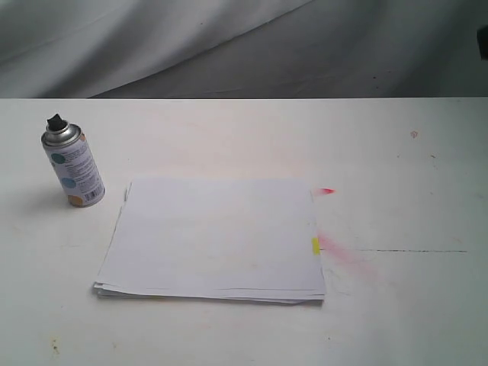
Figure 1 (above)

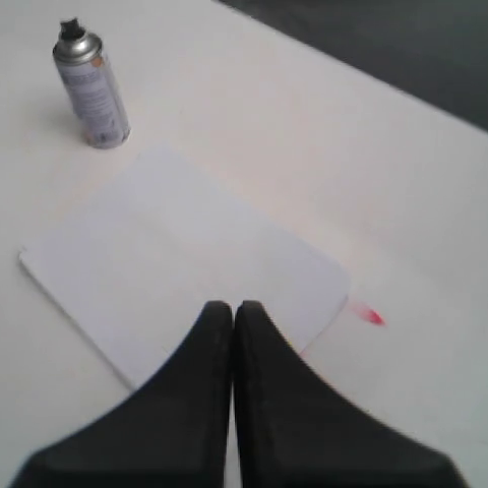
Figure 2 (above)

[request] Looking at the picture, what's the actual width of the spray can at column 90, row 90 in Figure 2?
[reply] roughly 5.9 cm
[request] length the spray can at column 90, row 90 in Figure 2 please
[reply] roughly 16.3 cm
